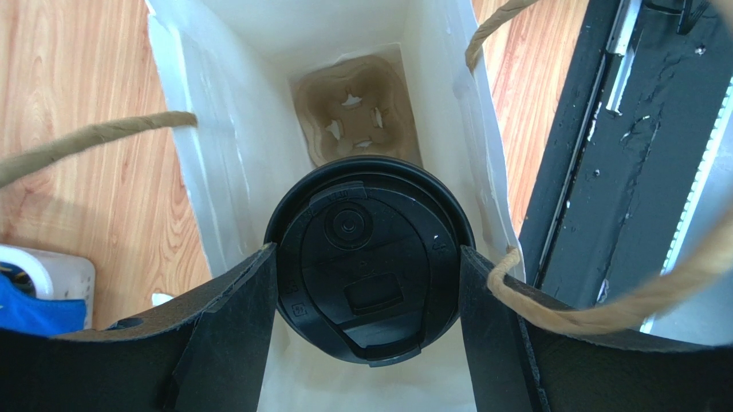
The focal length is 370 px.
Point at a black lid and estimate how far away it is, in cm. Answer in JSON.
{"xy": [370, 229], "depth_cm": 13.8}
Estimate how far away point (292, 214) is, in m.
0.14
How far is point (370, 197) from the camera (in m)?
0.14
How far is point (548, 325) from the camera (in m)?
0.07
